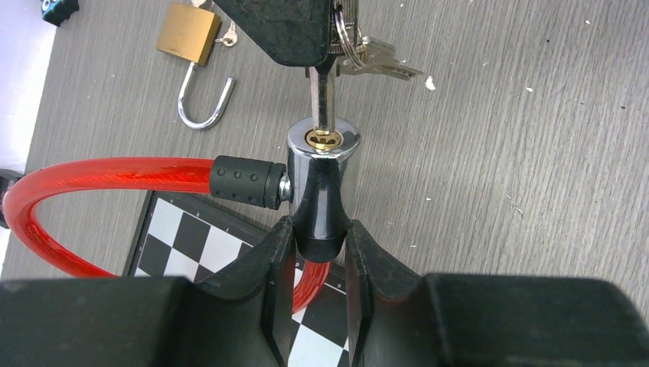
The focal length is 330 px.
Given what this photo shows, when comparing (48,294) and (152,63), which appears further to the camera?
(152,63)

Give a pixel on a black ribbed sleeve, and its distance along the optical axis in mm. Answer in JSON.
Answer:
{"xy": [245, 180], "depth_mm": 117}

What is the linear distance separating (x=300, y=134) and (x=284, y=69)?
0.674 ft

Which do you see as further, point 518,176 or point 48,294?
point 518,176

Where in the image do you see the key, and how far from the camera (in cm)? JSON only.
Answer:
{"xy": [327, 92], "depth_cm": 9.0}

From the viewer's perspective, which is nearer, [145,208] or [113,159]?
[113,159]

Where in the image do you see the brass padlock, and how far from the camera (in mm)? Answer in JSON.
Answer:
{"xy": [187, 34], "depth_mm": 322}

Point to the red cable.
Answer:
(115, 172)

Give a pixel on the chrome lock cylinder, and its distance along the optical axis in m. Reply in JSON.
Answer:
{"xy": [348, 160], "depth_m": 0.102}

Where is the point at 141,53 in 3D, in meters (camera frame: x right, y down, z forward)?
(-0.206, -0.148, 0.371)

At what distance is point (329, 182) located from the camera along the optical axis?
10.4cm

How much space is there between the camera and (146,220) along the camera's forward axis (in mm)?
317

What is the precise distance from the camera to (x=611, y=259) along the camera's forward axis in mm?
188

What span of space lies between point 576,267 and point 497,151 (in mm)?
83

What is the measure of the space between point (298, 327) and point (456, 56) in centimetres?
22.6

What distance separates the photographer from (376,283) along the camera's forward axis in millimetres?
75

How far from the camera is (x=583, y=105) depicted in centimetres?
20.0

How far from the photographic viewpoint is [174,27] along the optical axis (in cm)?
33.1

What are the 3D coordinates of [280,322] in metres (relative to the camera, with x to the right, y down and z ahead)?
(-0.013, 0.041, 0.097)

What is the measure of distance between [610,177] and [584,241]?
0.040 m

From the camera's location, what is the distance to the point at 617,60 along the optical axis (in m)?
0.194

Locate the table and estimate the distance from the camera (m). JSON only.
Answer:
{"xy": [497, 191], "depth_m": 0.215}

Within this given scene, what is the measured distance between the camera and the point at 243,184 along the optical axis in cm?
11.7
